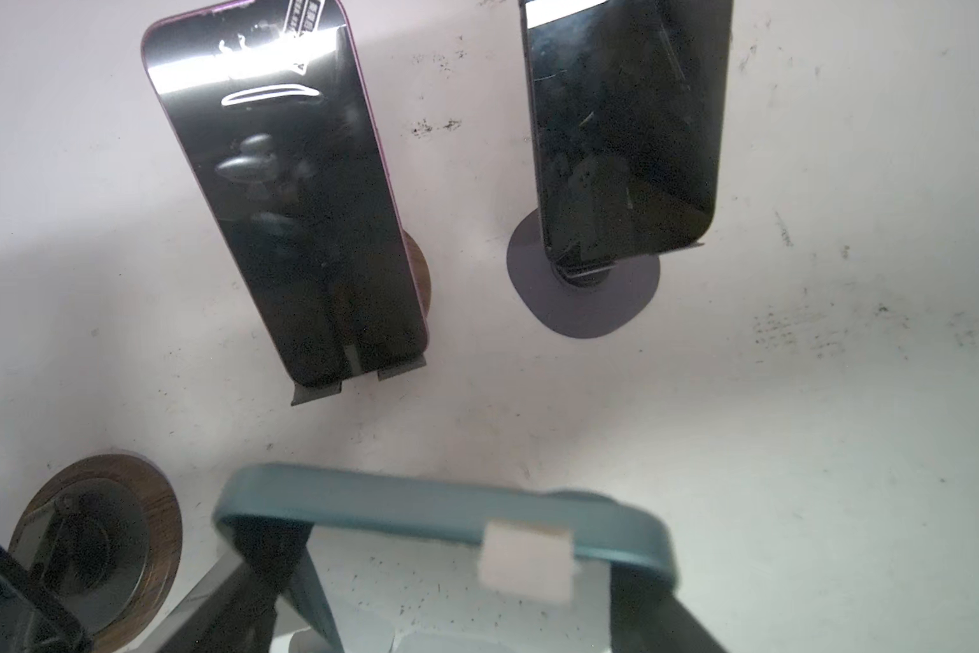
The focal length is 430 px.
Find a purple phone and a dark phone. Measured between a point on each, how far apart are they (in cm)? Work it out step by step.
Purple phone: pixel (298, 200), depth ~ 17.2 cm
Dark phone: pixel (621, 114), depth ~ 15.9 cm
Offset in the image plane ~ 12.7 cm
Depth offset = 17.2 - 15.9 = 1.3 cm
Straight-line distance = sqrt(offset in the image plane**2 + depth offset**2) = sqrt(12.7**2 + 1.3**2) = 12.8 cm
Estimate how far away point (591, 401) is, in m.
0.232
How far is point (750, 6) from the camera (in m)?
0.290
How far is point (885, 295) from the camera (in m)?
0.234
